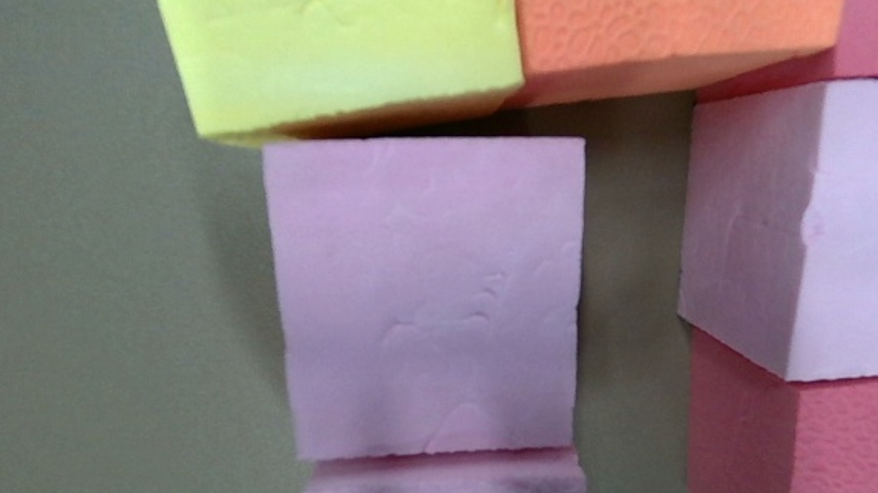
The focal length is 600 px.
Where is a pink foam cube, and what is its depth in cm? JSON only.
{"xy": [431, 251], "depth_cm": 11.2}
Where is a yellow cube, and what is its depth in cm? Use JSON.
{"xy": [294, 49], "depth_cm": 9.9}
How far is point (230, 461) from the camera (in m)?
0.185
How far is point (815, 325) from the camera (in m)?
0.124
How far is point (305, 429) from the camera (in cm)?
11.9
